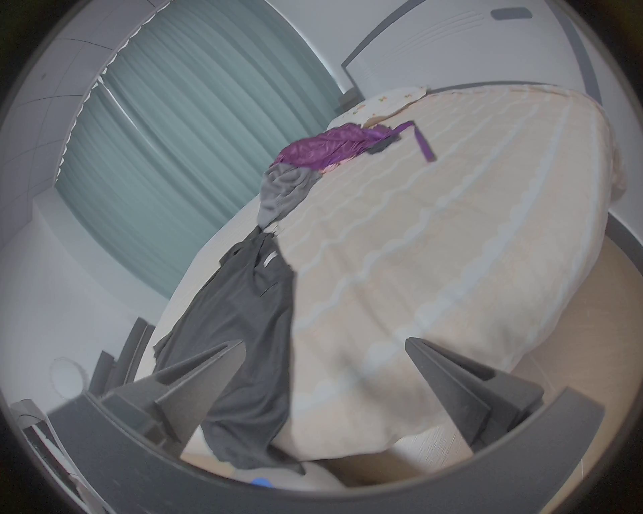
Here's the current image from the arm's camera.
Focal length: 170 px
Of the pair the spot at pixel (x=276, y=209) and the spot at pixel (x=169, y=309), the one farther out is the spot at pixel (x=169, y=309).
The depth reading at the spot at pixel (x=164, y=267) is 176.4 cm.
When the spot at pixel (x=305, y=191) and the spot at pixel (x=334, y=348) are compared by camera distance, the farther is the spot at pixel (x=305, y=191).
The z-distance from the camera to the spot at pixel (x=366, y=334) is 13.1 cm.
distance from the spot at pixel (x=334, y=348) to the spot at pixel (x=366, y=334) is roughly 3.2 cm
